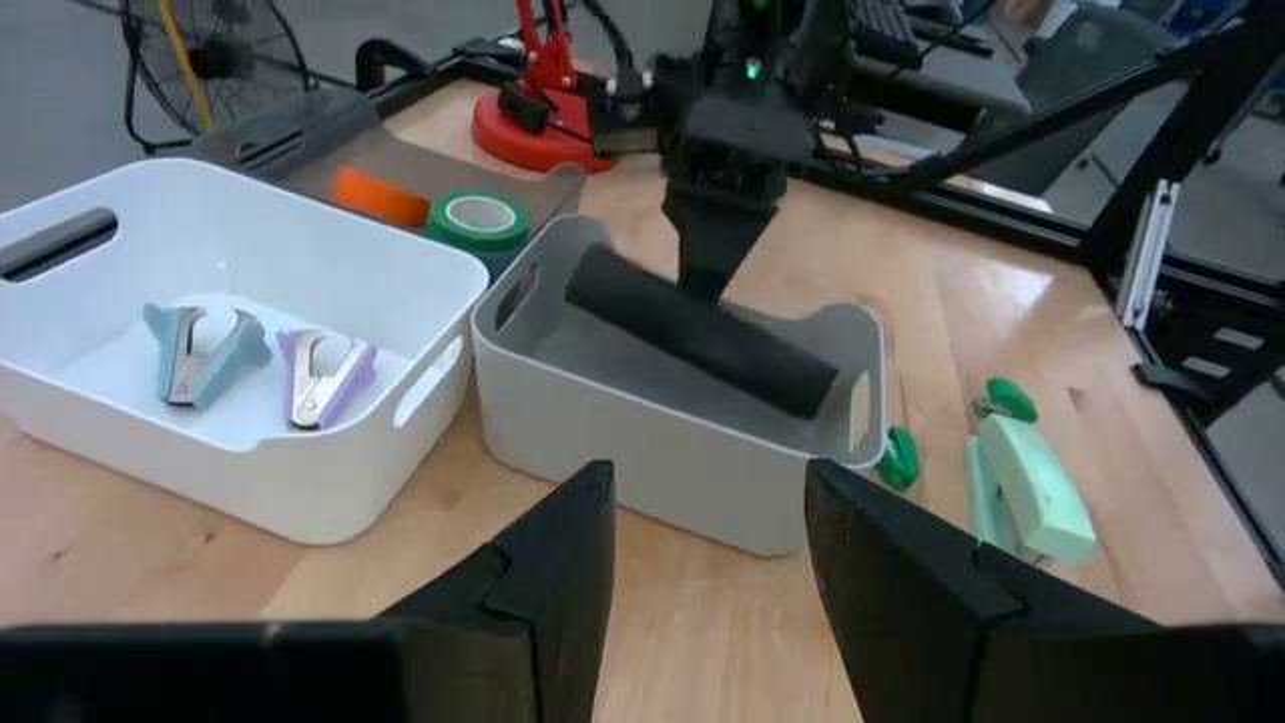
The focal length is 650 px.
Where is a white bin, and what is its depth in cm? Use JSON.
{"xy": [243, 382], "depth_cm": 33.1}
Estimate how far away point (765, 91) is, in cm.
32.6
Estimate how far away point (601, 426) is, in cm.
29.3
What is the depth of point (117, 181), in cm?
31.7
